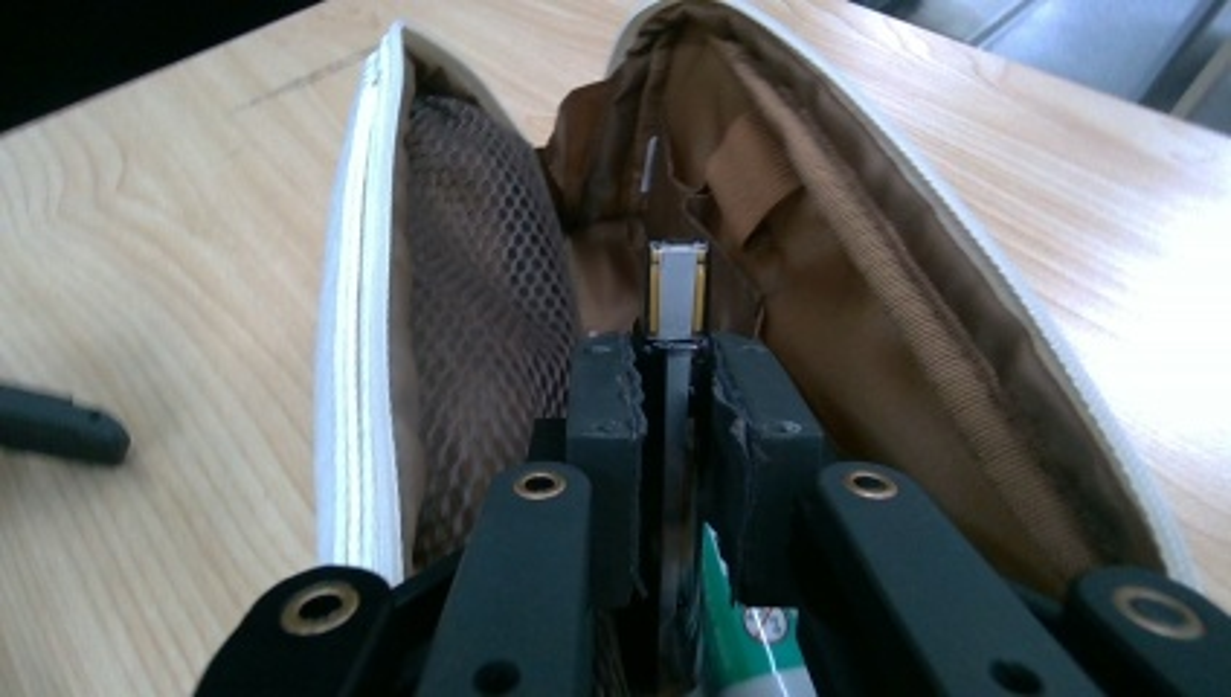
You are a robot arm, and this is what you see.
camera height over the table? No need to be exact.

177 mm.

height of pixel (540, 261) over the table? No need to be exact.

60 mm.

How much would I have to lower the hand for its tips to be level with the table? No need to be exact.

82 mm.

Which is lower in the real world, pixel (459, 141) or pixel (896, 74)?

Pixel (896, 74).

